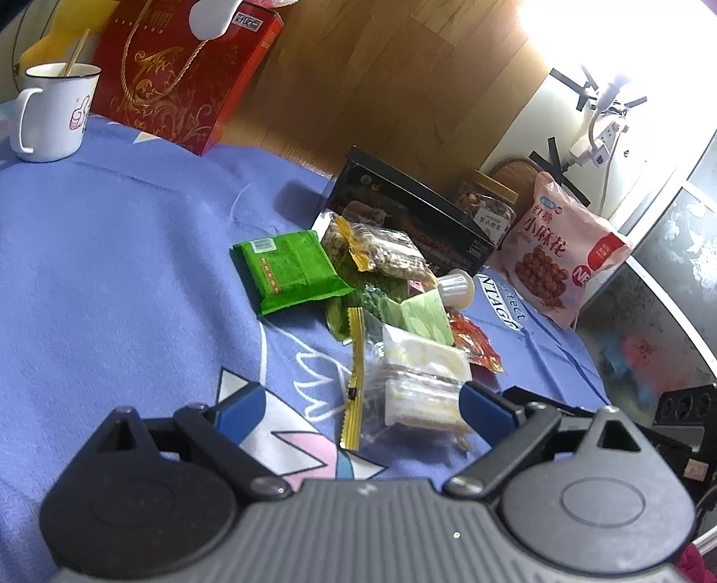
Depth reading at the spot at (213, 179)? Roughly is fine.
30 centimetres or so.
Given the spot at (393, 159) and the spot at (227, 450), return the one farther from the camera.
The spot at (393, 159) is deeper.
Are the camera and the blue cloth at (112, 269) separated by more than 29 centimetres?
No.
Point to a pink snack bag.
(560, 251)
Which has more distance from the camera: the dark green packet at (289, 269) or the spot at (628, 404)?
The spot at (628, 404) lies farther out.
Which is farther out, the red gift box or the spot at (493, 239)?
The farther one is the spot at (493, 239).
